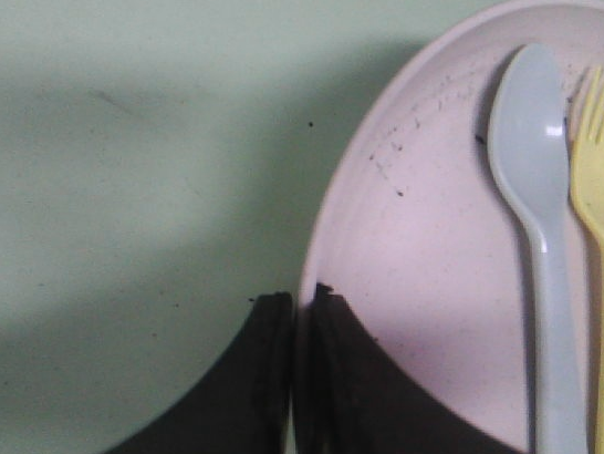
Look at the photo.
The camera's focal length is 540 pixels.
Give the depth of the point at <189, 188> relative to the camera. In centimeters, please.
Approx. 18.5 cm.
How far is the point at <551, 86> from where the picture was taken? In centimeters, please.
Approx. 18.3 cm.
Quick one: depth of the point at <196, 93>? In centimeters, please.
Approx. 19.3 cm.
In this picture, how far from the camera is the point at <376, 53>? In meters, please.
Approx. 0.228 m.
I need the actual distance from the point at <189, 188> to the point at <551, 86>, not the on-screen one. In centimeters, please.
Approx. 12.7 cm.
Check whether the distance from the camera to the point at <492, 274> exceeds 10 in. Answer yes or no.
No.
